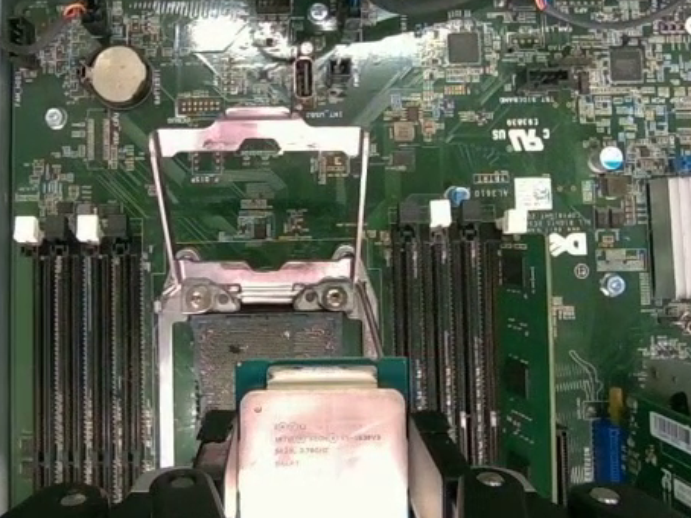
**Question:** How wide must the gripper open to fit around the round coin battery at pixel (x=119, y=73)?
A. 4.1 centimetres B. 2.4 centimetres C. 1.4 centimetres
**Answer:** B

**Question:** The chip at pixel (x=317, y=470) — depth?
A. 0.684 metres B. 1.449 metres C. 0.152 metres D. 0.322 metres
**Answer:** C

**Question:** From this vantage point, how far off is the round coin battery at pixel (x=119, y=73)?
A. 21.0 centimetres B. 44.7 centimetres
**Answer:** A

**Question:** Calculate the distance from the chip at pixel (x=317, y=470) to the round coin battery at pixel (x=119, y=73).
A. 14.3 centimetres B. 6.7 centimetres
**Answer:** A

